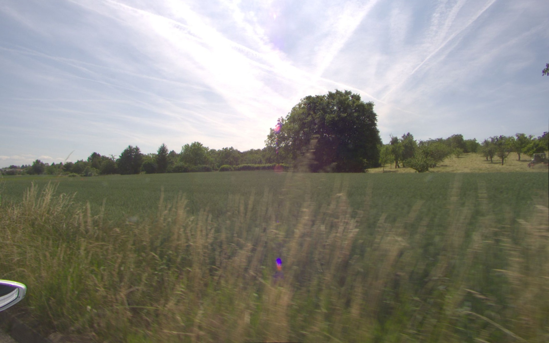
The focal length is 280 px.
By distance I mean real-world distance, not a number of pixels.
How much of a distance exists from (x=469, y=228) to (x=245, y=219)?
3.19 metres

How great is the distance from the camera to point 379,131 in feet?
136

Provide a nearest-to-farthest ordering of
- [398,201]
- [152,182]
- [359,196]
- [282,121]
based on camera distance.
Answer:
1. [398,201]
2. [359,196]
3. [152,182]
4. [282,121]

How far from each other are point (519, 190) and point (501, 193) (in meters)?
1.08

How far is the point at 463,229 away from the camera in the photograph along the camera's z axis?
3.46m

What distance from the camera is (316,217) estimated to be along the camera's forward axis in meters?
4.38

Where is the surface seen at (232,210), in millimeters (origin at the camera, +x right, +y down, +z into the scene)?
(-868, 666, 5746)

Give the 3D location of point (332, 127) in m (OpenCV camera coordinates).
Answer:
(9.78, -8.06, 47.47)

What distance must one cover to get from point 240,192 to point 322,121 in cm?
3329

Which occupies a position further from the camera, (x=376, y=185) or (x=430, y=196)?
(x=376, y=185)

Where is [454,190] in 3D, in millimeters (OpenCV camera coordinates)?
(5104, 380, 7974)

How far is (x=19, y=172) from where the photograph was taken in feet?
64.4

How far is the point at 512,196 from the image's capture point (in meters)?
6.33

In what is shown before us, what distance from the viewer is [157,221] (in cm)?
438

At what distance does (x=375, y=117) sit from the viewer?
41766 mm

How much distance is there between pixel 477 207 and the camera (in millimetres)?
4850

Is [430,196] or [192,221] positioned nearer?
[192,221]

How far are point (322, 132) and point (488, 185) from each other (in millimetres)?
36118

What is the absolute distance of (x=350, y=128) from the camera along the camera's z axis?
39678mm

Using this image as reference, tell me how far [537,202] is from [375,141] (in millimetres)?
36404

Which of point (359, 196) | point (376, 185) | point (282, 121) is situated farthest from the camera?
point (282, 121)

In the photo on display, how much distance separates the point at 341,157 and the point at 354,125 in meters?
6.02

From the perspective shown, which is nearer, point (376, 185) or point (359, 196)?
point (359, 196)
